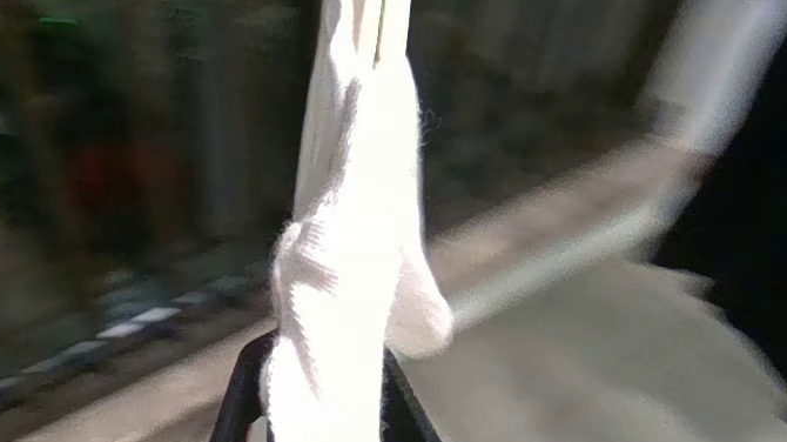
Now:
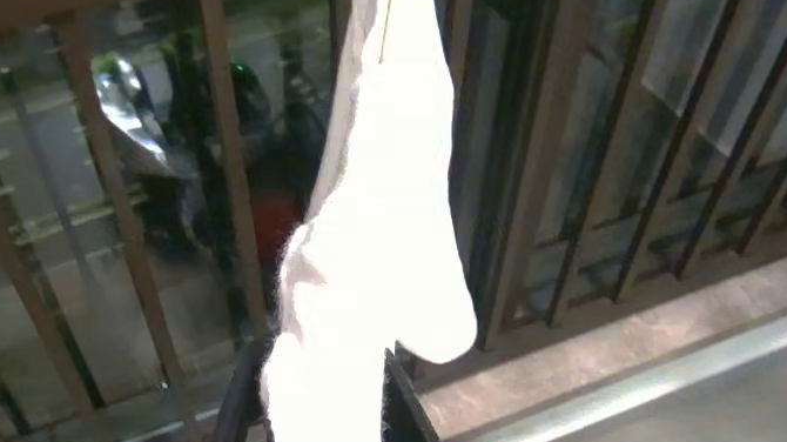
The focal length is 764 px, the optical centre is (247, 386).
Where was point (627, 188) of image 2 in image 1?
hidden
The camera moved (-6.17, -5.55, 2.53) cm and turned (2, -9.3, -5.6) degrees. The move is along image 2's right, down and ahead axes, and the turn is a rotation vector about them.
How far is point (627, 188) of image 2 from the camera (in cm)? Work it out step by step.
In image 1: hidden, so can't triangulate
Depth by eye ~ 112.2 cm
